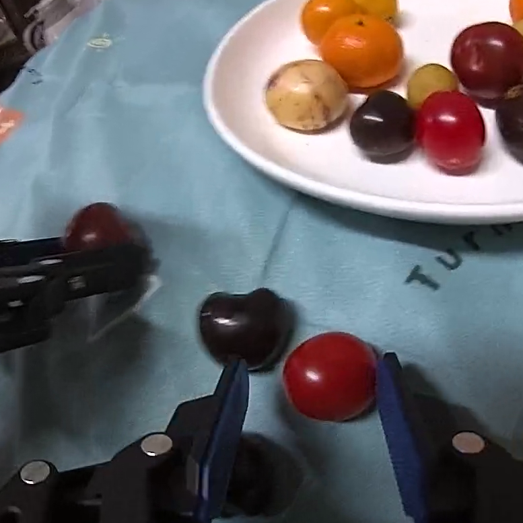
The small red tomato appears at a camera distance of 12.0 cm.
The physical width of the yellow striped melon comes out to 4.0 cm.
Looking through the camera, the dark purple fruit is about 13.4 cm away.
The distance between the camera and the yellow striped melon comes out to 18.0 cm.
